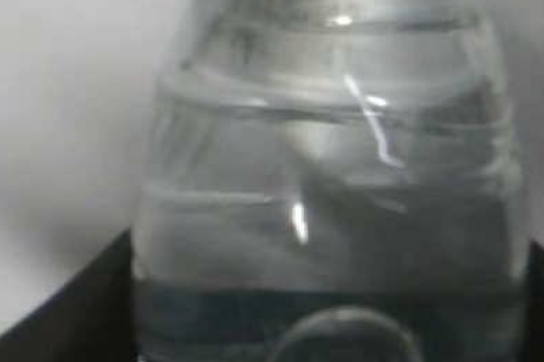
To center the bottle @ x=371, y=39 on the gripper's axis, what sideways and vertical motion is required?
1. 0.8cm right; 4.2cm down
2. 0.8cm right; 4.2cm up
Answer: 2
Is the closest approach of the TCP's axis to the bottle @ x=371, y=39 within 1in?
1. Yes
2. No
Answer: 2
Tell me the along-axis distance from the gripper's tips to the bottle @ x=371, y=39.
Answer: 1.4cm
